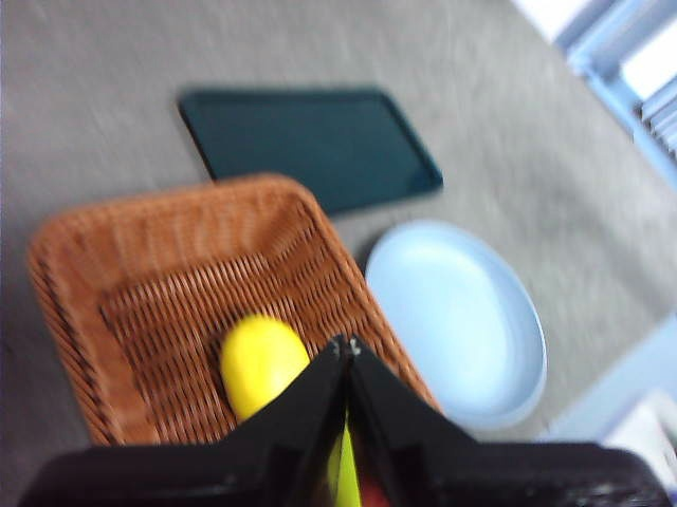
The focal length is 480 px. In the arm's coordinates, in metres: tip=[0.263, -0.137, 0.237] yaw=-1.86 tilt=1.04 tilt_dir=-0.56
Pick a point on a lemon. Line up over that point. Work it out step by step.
Lemon: pixel (262, 364)
Spot straight below the gripper: (196, 493)
Gap right in the picture ≈ 0.017 m
Gap up in the picture ≈ 0.061 m
Picture right, in the arm's axes = (cos(yaw), sin(yaw)) = (cos(-1.86), sin(-1.86)) = (-0.285, -0.958)
Picture up, in the arm's axes = (-sin(yaw), cos(yaw)) = (0.958, -0.285)
Move = gap right · picture right + gap up · picture up = 0.017 · (-0.285, -0.958) + 0.061 · (0.958, -0.285) = (0.054, -0.034) m
Target = tip + move = (0.263, -0.137) + (0.054, -0.034) = (0.317, -0.171) m
Distance to move = √(0.054² + (-0.034)²) = 0.064 m
Lined up already (within 0.02 m)? 0.064 ≥ 0.02, so no
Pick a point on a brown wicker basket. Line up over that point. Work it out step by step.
Brown wicker basket: pixel (213, 279)
Spot straight below the gripper: (196, 493)
Gap right in the picture ≈ -0.015 m (measured in the arm's xy plane; from this camera angle, the point appears right of the landing spot)
Gap up in the picture ≈ 0.143 m
Picture right, in the arm's axes = (cos(yaw), sin(yaw)) = (cos(-1.86), sin(-1.86)) = (-0.285, -0.958)
Picture up, in the arm's axes = (-sin(yaw), cos(yaw)) = (0.958, -0.285)
Move = gap right · picture right + gap up · picture up = -0.015 · (-0.285, -0.958) + 0.143 · (0.958, -0.285) = (0.141, -0.026) m
Target = tip + move = (0.263, -0.137) + (0.141, -0.026) = (0.404, -0.163) m
Distance to move = √(0.141² + (-0.026)²) = 0.143 m
Lined up already (within 0.02 m)? 0.143 ≥ 0.02, so no
